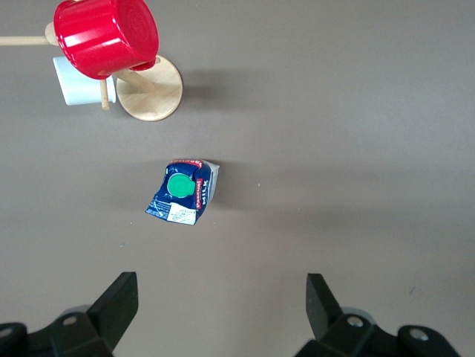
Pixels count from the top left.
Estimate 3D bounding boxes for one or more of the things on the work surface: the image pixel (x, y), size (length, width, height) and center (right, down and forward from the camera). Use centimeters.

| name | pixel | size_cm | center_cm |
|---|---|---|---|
| blue snack package | [188, 186] | [8.9, 7.0, 20.0] | [-7.1, 0.6, 48.2] |

